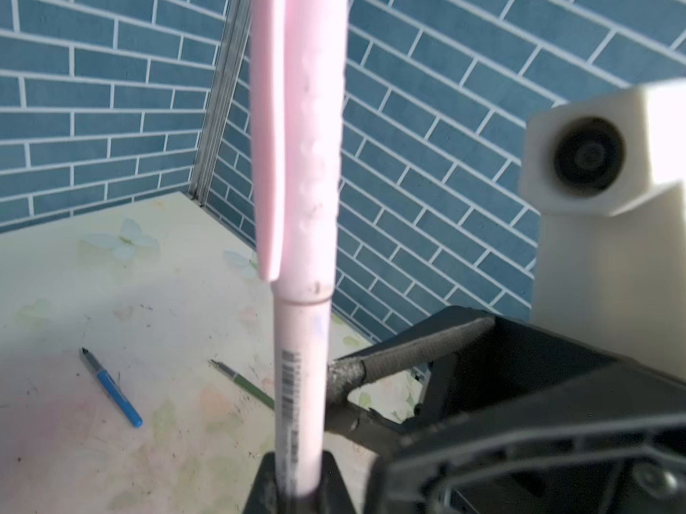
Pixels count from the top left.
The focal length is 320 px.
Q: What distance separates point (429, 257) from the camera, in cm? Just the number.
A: 64.4
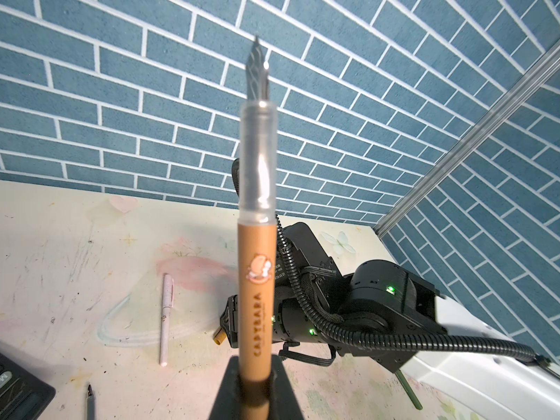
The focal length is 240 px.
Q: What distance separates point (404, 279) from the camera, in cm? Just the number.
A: 21.8
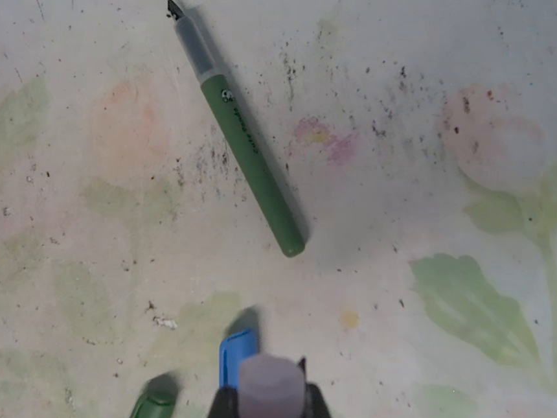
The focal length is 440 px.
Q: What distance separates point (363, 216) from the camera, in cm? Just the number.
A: 18.5
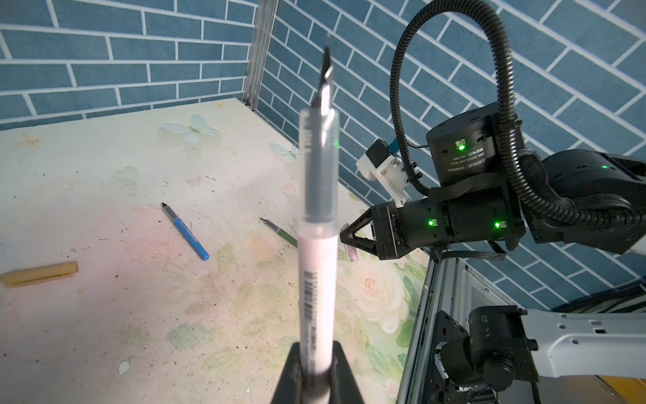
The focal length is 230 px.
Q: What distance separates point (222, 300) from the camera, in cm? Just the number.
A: 32.7
